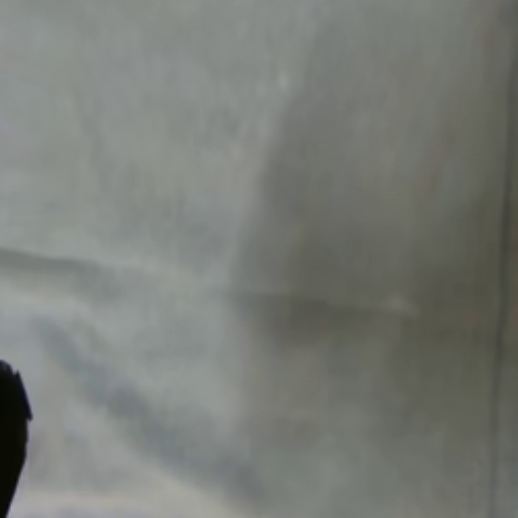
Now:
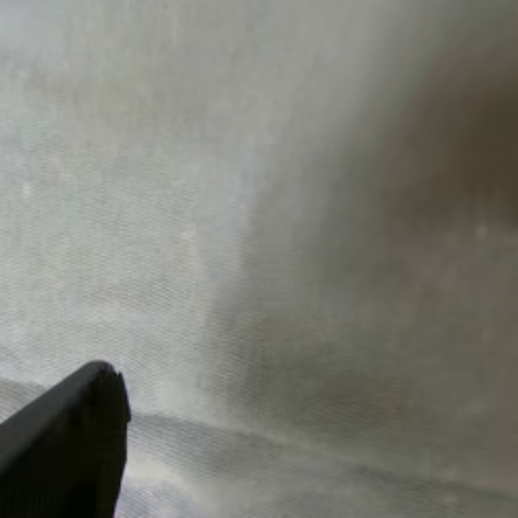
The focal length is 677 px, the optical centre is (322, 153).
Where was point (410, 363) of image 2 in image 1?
[240, 197]
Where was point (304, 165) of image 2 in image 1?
[142, 41]
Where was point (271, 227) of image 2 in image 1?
[124, 96]
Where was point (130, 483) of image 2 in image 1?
[49, 317]
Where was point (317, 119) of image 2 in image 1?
[146, 3]
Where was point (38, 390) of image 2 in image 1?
out of view
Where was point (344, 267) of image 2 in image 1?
[181, 123]
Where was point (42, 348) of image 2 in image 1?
out of view
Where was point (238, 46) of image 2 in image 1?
out of view
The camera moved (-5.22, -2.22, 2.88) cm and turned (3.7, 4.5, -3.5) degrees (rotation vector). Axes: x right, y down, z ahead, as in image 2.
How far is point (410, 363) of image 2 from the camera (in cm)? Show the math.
Match in image 1: (240, 197)
Lens distortion: small
With the camera's turn undone = (240, 197) rotated by (-3.7, -4.5, 3.5) degrees = (181, 235)
Disparity in x = 181 - 410 = -229 px
Pixels from centre = 181 - 322 = -141 px
Depth = (focal length * move right - pixels from centre * move ahead) / disparity = (677 * (-5.22) - (-141) * 2.88) / (-229) = (-3533.94 - (-406.08)) / (-229) = -3127.86 / (-229) = 13.7 cm
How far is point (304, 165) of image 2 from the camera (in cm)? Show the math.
Match in image 1: (142, 41)
Lens distortion: small
With the camera's turn undone = (142, 41) rotated by (-3.7, -4.5, 3.5) degrees = (92, 71)
Disparity in x = 92 - 304 = -212 px
Pixels from centre = 92 - 322 = -230 px
Depth = (focal length * move right - pixels from centre * move ahead) / disparity = (677 * (-5.22) - (-230) * 2.88) / (-212) = (-3533.94 - (-662.4)) / (-212) = -2871.54 / (-212) = 13.5 cm
